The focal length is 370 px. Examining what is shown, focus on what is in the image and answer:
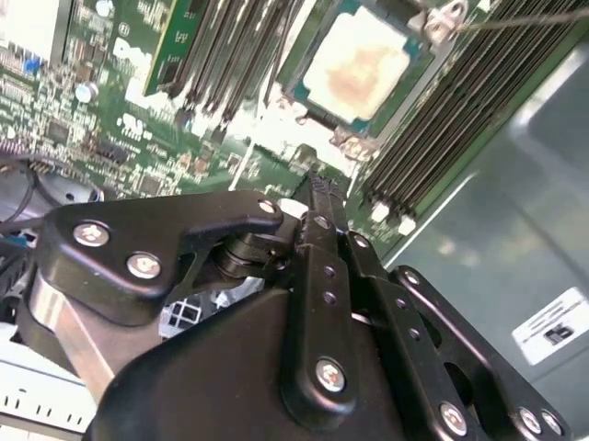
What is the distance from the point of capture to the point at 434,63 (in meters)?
0.19

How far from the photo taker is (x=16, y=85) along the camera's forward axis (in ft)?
0.64

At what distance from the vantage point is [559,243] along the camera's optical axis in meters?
0.15

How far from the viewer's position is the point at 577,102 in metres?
0.17

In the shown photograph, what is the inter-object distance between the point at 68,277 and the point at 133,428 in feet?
0.10

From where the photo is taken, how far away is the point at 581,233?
14.2 cm

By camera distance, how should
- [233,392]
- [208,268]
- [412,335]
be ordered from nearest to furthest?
[233,392]
[412,335]
[208,268]

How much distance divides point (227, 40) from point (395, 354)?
0.541ft

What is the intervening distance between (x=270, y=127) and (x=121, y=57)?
8.5 centimetres

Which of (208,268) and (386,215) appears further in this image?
(386,215)

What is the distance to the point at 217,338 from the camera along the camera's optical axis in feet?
0.22

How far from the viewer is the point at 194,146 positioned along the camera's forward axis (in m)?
0.21

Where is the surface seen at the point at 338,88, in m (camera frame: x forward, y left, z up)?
(0.187, -0.023, 0.067)

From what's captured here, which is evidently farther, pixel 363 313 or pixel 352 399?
pixel 363 313

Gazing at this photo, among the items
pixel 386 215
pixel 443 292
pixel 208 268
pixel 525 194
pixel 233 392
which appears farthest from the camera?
pixel 386 215

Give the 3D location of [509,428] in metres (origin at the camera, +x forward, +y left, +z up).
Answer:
(0.078, -0.047, -0.046)

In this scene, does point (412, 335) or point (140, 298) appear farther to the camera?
point (412, 335)

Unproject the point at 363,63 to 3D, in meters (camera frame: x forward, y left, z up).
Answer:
(0.180, -0.035, 0.077)

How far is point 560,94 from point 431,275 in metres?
0.12

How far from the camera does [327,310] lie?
0.08 m

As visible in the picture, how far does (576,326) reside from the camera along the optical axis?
5.08 inches

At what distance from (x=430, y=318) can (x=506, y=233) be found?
3.74 inches

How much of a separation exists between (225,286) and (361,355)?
0.148ft
